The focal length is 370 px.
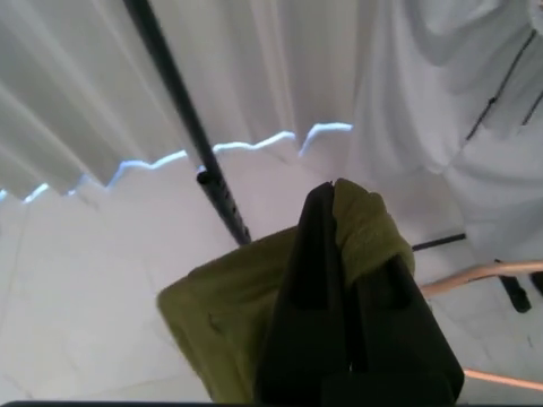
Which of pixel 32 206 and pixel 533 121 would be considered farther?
pixel 32 206

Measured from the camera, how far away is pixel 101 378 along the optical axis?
1170 mm

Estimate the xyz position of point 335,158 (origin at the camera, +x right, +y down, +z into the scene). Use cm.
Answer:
(25.9, -17.8, 144.3)

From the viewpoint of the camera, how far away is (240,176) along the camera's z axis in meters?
1.469

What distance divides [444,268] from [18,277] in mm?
1499

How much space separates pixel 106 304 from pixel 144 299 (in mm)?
129

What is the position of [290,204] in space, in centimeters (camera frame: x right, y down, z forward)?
(7.6, 0.2, 137.2)

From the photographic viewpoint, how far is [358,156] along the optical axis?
83.6 centimetres

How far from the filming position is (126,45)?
105.3cm

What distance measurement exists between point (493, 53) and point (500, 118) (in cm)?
9.7

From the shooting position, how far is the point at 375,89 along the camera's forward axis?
636 millimetres

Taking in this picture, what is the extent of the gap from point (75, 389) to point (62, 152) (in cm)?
79.6

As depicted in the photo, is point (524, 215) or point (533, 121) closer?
point (533, 121)

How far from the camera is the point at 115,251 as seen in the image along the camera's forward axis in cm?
138.6

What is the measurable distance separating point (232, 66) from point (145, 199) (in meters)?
0.635

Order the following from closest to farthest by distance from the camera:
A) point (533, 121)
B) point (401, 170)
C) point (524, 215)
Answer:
point (533, 121)
point (524, 215)
point (401, 170)

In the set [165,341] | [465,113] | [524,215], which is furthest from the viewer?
[165,341]

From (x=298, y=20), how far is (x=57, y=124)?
0.856m

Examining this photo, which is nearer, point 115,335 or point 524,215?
point 524,215

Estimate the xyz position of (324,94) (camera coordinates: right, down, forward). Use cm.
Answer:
(19.8, -40.2, 133.7)

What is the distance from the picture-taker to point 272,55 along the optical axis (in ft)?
3.875

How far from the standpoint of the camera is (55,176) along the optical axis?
1.486 metres

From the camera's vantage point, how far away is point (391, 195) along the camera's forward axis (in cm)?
132.6
